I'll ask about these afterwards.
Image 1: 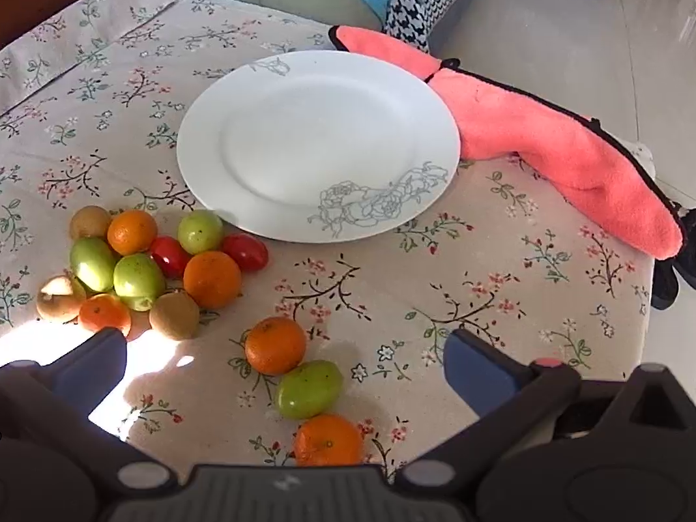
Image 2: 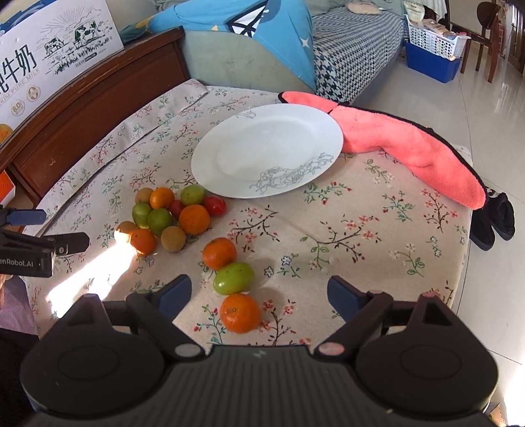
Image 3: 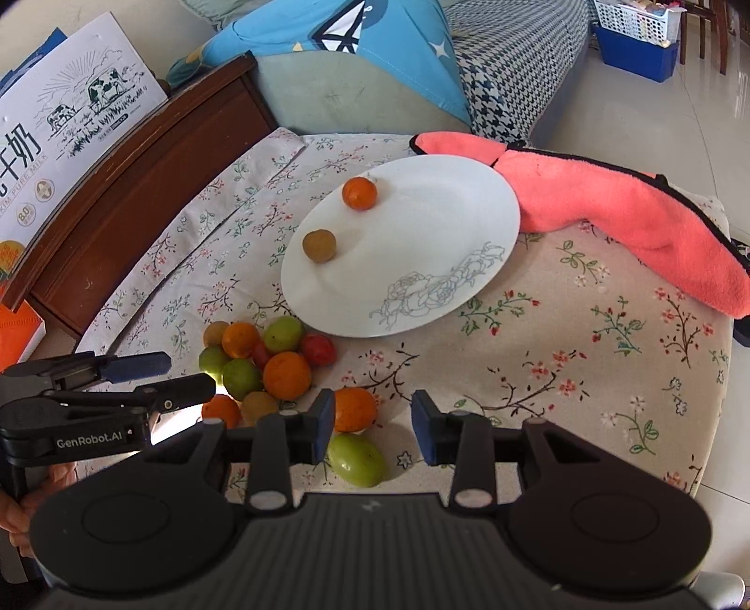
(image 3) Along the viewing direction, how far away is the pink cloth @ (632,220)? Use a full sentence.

Relative to the camera, the pink cloth @ (632,220) sits at a depth of 18.6 centimeters.

